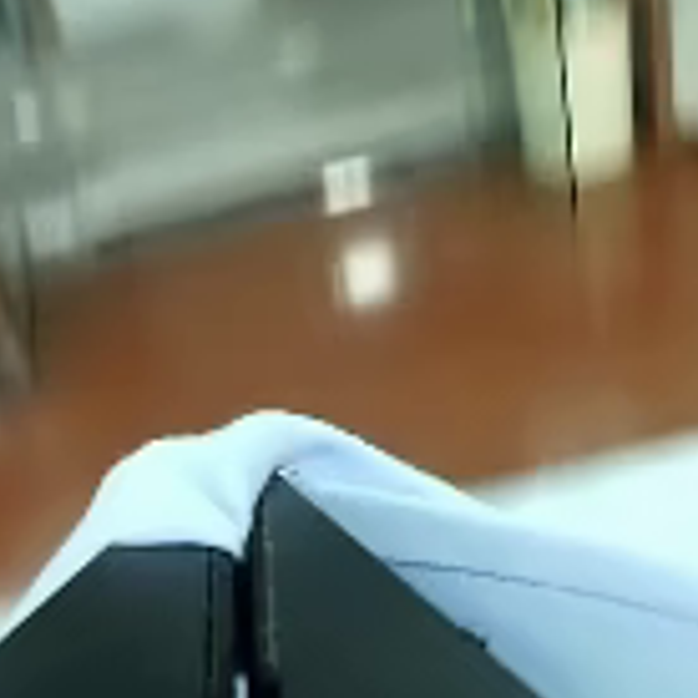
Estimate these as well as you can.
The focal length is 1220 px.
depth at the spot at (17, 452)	1.17 m.
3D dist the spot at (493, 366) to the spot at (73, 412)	0.42 m.
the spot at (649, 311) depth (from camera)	1.18 m.
